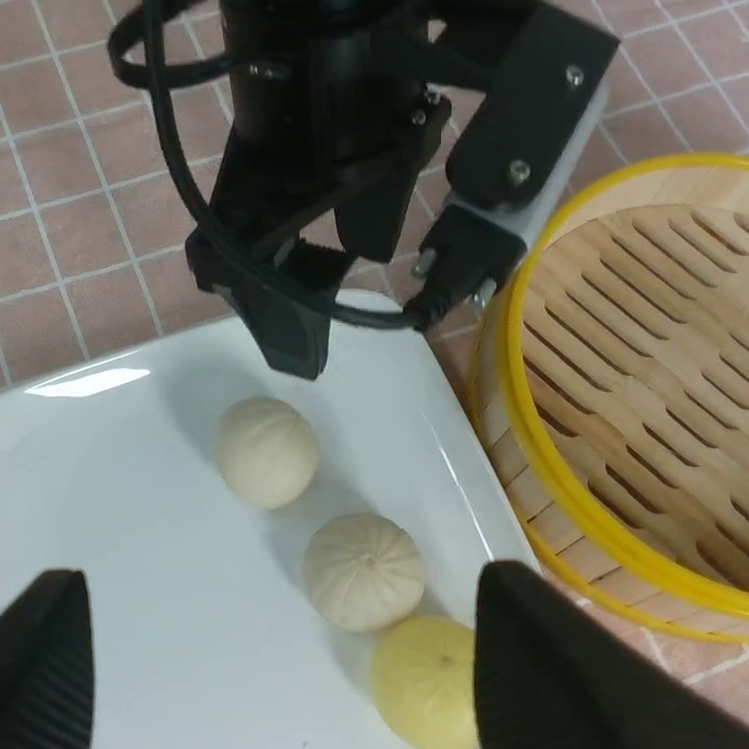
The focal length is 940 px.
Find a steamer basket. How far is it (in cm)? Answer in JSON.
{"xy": [679, 383], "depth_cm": 45.5}
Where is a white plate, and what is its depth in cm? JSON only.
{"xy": [87, 490], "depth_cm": 44.5}
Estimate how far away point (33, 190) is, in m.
0.516
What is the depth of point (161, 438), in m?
0.457
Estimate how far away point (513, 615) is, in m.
0.103
